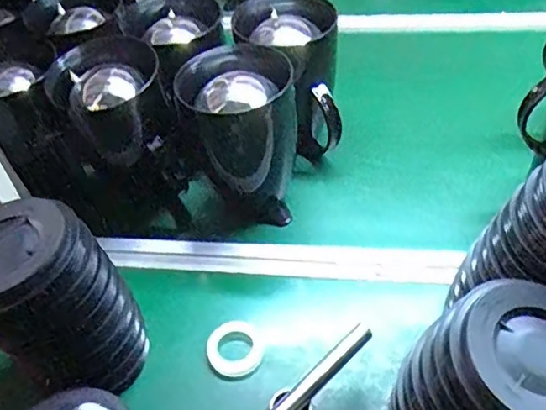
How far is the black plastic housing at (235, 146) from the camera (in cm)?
70.3
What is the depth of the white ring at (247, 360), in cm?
59.8
